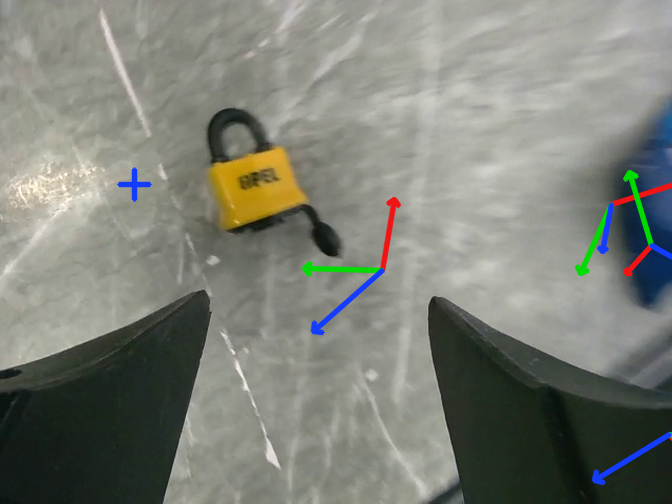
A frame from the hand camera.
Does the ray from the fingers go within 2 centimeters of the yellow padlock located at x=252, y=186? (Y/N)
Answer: N
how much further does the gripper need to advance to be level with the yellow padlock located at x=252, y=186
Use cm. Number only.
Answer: 8.6
